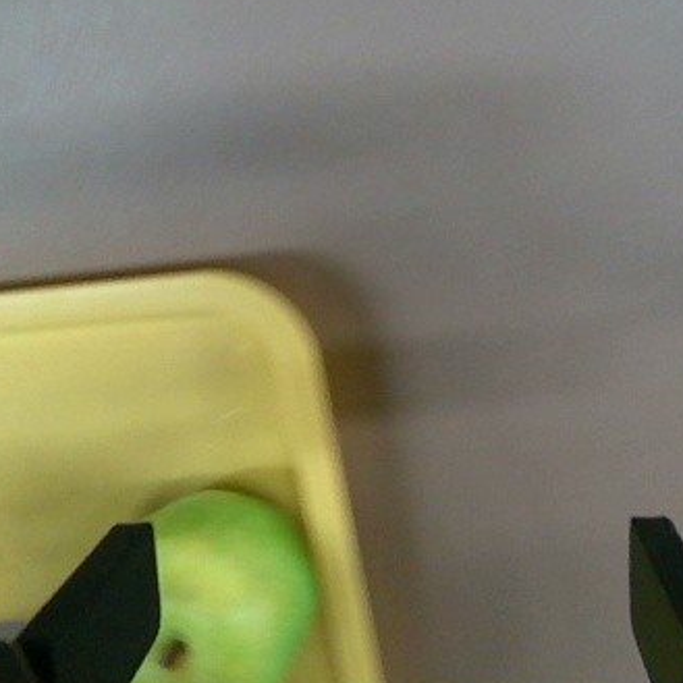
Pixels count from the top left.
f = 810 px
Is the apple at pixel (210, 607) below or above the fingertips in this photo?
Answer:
Below.
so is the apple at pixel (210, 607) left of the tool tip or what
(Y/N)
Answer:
Y.
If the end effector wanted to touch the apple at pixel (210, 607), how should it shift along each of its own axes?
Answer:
6.9 cm to the left, 7.7 cm down and 10.0 cm forward.
